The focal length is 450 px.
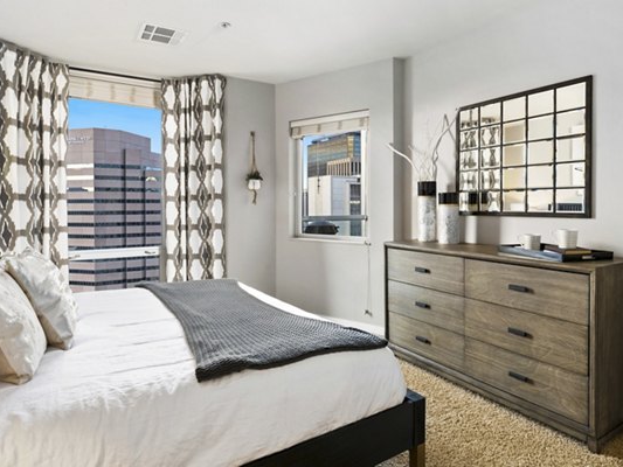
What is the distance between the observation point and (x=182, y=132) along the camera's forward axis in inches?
170

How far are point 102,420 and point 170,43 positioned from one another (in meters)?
3.03

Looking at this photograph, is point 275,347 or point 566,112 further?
point 566,112

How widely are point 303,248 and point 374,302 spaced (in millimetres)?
953

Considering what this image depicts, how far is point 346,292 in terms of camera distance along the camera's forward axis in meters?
4.22

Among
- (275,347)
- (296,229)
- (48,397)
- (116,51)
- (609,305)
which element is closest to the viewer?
(48,397)

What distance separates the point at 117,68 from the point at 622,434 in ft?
15.0

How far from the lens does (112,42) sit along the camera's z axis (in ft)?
11.3

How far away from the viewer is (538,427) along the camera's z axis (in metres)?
2.34

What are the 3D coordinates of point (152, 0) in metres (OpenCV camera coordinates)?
(-0.99, -1.45, 2.76)

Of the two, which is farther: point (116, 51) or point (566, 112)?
point (116, 51)

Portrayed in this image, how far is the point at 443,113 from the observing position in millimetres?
3506

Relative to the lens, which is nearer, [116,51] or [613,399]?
[613,399]

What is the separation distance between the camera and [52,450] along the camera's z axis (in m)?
1.21

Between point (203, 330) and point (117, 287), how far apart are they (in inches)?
110

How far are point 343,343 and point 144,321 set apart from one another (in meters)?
1.00

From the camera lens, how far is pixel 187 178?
4.34 meters

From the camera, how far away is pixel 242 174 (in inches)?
177

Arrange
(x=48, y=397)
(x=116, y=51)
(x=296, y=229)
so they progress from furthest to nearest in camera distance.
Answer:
(x=296, y=229) → (x=116, y=51) → (x=48, y=397)

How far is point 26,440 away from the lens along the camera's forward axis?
1194 millimetres

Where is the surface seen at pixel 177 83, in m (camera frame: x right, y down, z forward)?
(-1.31, -1.46, 4.33)

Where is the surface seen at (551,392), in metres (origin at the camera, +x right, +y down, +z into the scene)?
(1.23, 0.82, 2.30)

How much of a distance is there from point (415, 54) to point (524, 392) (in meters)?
2.72
